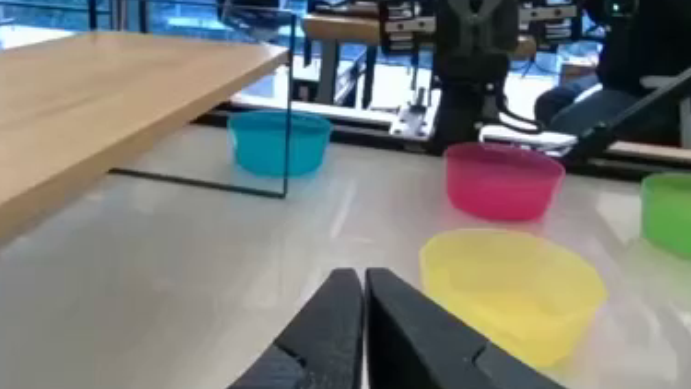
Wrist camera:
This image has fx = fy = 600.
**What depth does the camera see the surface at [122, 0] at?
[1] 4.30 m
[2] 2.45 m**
1

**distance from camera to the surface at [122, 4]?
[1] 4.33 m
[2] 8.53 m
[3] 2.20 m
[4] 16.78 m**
1

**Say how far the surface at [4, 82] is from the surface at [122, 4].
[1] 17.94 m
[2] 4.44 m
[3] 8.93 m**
2

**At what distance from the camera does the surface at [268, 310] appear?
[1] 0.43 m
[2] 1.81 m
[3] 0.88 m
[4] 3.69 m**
1

